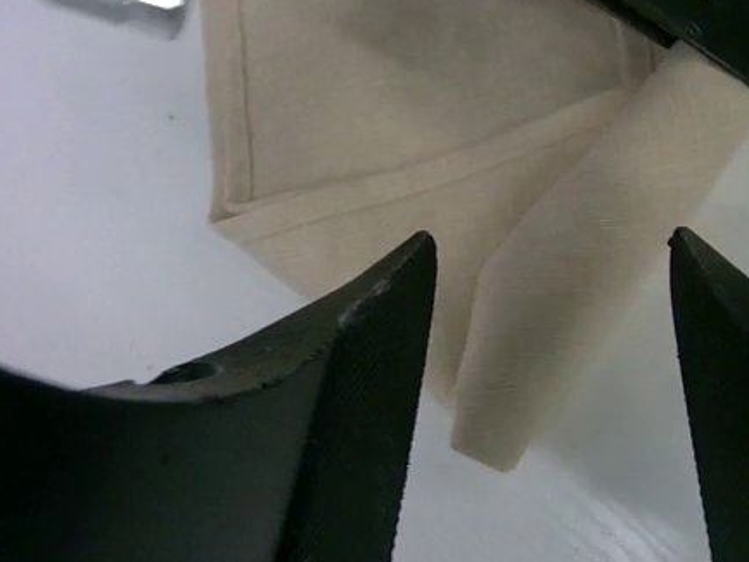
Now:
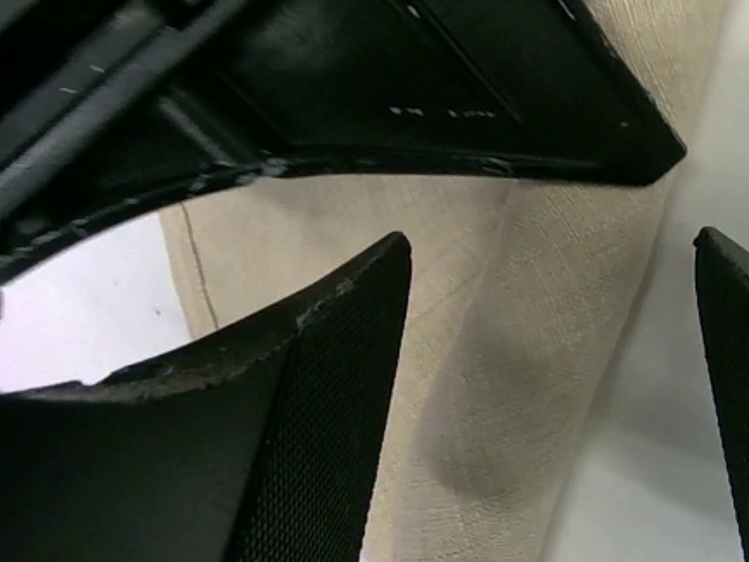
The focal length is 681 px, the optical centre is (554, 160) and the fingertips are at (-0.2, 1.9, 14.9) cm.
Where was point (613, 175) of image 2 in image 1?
[744, 72]
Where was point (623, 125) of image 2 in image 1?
out of view
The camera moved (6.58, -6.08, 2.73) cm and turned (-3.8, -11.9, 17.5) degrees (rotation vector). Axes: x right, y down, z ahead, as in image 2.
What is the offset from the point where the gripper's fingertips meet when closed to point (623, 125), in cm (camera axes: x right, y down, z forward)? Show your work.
Same point in image 1: out of view, so can't triangulate
Depth by eye ≈ 13.1 cm
Right of the camera = (x − centre x) × depth ÷ focal length = (623 − 554) × 13.1 ÷ 681 = 1.3 cm
Down from the camera = (y − centre y) × depth ÷ focal length = (125 − 160) × 13.1 ÷ 681 = -0.7 cm
Offset = (right, down, depth) − fingertips = (1.3, -0.7, 13.1) − (-0.2, 1.9, 14.9) = (1.5, -2.6, -1.8) cm
Between the fingers? no
